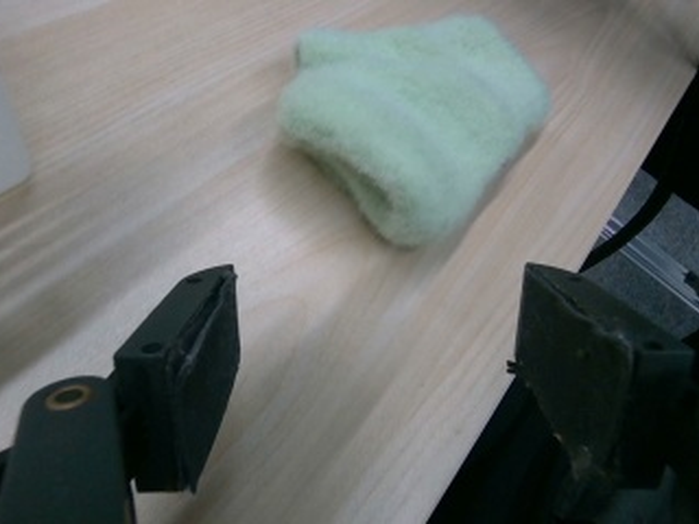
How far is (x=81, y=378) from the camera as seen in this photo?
67 millimetres

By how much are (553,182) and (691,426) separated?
14.3 cm

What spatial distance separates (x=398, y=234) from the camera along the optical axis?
0.464ft

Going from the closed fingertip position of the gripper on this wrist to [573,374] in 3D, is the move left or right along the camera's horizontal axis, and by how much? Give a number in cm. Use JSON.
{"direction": "right", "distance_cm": 2.9}

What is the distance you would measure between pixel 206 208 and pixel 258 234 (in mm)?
17

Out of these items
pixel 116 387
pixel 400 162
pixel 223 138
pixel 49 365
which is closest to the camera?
pixel 116 387

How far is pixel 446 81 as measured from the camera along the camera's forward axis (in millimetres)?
158

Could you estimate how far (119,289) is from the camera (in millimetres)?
123

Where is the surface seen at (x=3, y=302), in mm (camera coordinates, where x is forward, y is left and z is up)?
(114, 84, -10)

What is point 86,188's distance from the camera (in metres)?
0.13

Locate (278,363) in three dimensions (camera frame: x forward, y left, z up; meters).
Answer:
(0.127, 0.019, -0.027)

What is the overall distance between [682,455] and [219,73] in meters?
0.17

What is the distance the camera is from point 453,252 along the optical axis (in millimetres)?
161

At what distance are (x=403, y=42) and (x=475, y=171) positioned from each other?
0.06 meters

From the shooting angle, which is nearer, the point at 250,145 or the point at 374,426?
the point at 374,426

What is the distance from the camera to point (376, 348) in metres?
0.14

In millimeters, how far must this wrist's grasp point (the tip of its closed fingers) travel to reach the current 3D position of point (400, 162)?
41

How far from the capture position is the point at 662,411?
6.7 centimetres

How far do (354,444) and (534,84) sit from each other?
0.14m

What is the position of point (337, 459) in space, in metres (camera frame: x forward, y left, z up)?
(0.120, 0.003, -0.050)

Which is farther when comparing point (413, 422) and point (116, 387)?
point (413, 422)

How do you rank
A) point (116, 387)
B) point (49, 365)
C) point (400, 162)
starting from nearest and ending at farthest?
1. point (116, 387)
2. point (49, 365)
3. point (400, 162)

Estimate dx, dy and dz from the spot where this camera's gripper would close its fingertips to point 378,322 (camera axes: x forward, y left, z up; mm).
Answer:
(28, -1, -10)

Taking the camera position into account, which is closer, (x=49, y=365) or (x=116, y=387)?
(x=116, y=387)

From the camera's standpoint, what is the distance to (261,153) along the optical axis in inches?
6.17

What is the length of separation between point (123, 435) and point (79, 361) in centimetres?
6.0

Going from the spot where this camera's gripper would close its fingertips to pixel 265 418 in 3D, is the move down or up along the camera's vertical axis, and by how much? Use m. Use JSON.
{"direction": "down", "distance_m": 0.032}
